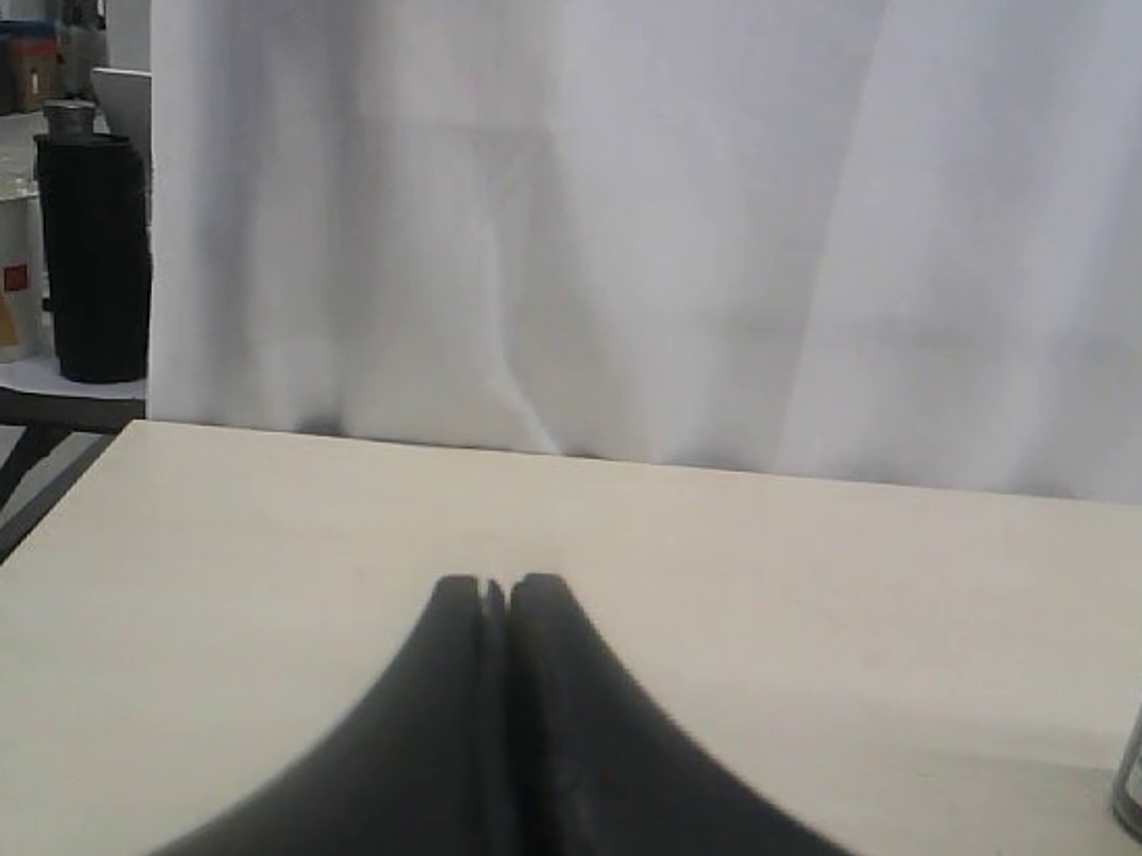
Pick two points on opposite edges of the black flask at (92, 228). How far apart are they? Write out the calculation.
True span ≈ 22.0 cm
Opposite edges: (87, 103), (100, 383)
Span in pixels = √((100 − 87)² + (383 − 103)²) = 280 px
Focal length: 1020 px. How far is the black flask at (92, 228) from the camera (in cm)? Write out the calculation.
Distance from the camera = focal length × true span / span in pixels = 1020 × 22.0 / 280 = 80.1 cm
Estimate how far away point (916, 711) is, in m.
0.481
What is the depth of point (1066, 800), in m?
0.433
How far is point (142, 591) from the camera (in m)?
0.519
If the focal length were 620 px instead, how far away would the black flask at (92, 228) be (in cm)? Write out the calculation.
Distance from the camera = focal length × true span / span in pixels = 620 × 22.0 / 280 = 48.7 cm
